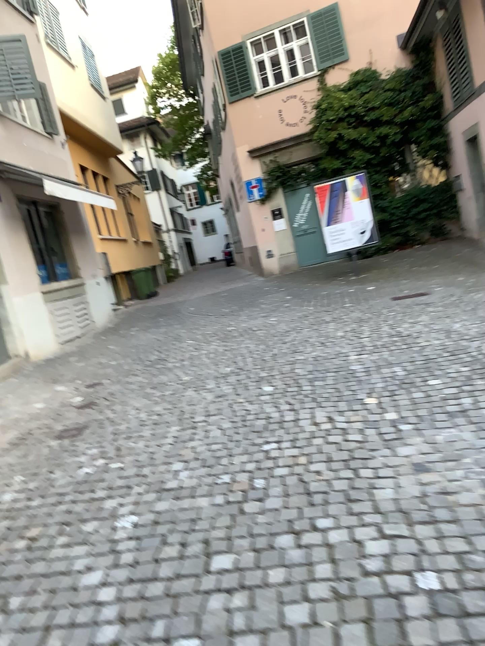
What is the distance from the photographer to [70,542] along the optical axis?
2664 mm

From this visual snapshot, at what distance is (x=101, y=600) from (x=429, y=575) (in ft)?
4.22

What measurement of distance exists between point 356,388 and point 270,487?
1529 millimetres

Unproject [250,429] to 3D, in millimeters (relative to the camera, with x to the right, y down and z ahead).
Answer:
(61, 780, 3697)

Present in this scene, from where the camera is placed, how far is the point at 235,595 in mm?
2043

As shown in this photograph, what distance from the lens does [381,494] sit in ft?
8.39

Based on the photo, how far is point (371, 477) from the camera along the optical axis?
8.98ft

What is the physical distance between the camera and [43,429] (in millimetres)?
4434

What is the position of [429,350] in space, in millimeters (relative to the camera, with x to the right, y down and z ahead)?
(1646, 305, 4695)

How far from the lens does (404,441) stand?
309 centimetres

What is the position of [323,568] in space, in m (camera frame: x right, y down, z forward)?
(0.32, 0.99, 2.10)

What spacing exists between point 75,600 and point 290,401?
7.38 feet

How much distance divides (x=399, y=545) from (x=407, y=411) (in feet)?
4.81

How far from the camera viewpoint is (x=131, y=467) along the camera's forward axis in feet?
11.2

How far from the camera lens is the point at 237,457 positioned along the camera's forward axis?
10.8 ft

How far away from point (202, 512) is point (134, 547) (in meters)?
0.37

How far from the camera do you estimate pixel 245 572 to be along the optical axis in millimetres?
2164
